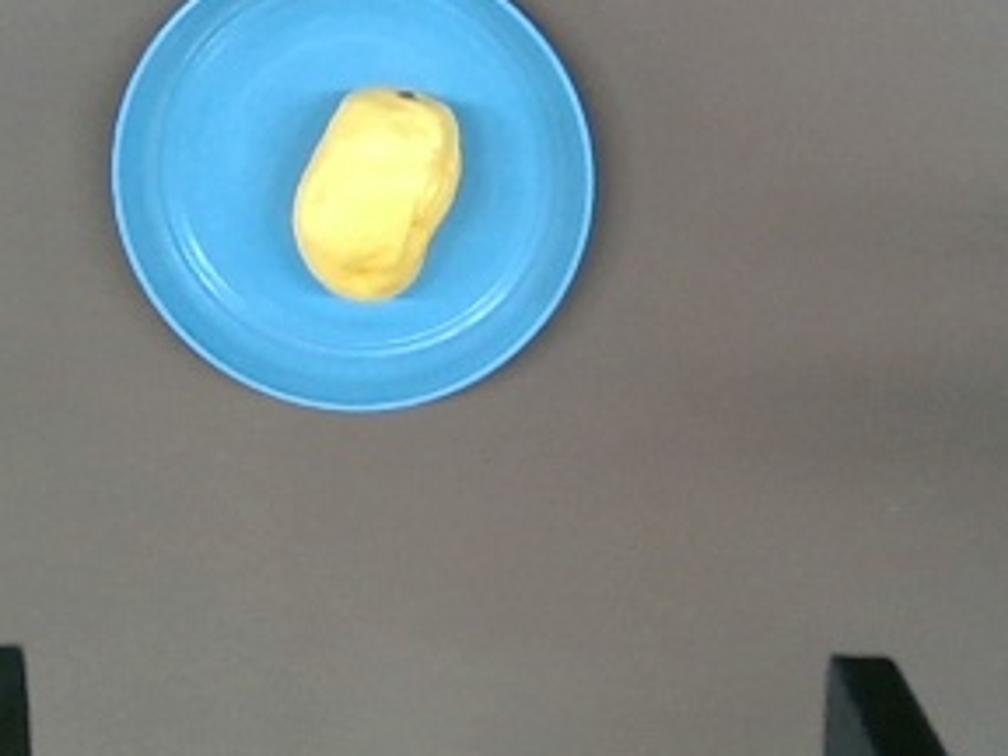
Q: If the yellow potato seen at column 376, row 187 were tagged 'small' and the light-blue plate seen at column 236, row 89 tagged 'large', would the tags be wrong?
A: no
Q: Which one is the better candidate to cover up the other by being placed over it, the yellow potato seen at column 376, row 187 or the light-blue plate seen at column 236, row 89?
A: the light-blue plate
